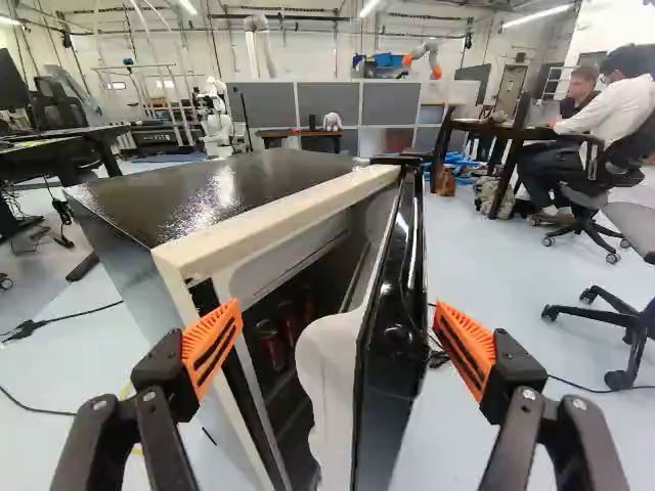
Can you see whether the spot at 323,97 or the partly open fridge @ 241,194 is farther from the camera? The spot at 323,97.
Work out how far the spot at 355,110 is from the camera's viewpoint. 332 cm.
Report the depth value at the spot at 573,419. 9 cm.
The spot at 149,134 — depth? 463 cm.
